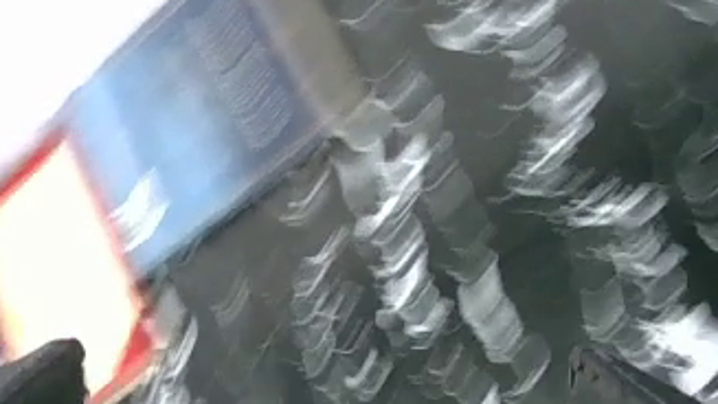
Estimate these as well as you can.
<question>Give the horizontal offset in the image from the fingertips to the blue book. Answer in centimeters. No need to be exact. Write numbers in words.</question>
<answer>Left by six centimetres</answer>
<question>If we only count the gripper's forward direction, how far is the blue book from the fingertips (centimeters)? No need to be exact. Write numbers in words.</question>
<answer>Thirty-seven centimetres</answer>
